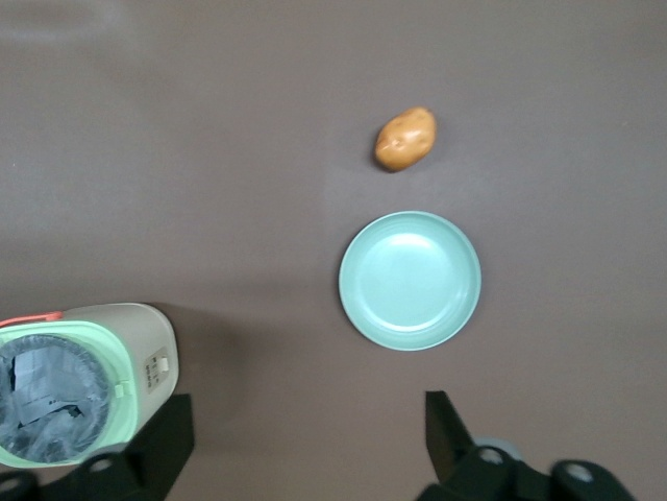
The camera sees the pale green plate at [410, 279] at a depth of 0.582 metres.
The camera sees the small control panel at [156, 371] at a depth of 0.507 metres.
The camera sees point [283, 182] at a depth of 0.583 metres.
